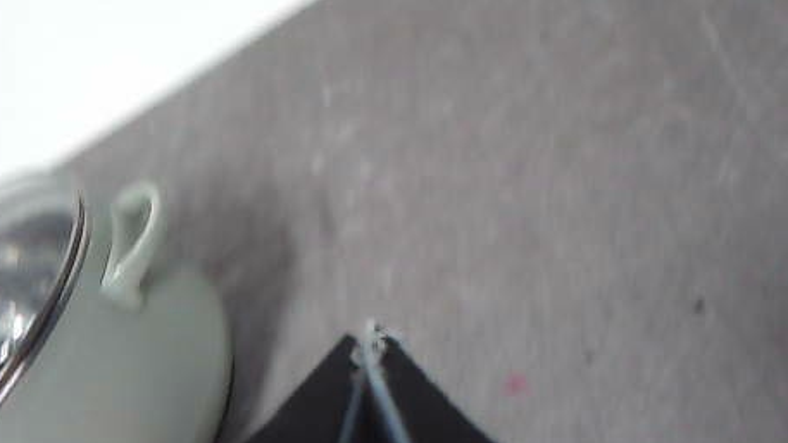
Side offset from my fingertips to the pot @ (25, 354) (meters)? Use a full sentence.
For the fingers to line up with the pot @ (25, 354), the hand should shift 0.157 meters to the left.
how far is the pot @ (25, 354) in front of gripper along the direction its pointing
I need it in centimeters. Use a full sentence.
Counting only the direction the gripper points, the pot @ (25, 354) is ahead of the jaw tips by 18.8 centimeters.
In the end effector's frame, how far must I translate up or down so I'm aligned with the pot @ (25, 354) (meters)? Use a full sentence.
The TCP, moving up or down in the gripper's frame to center on the pot @ (25, 354), needs to go 0.119 meters down.
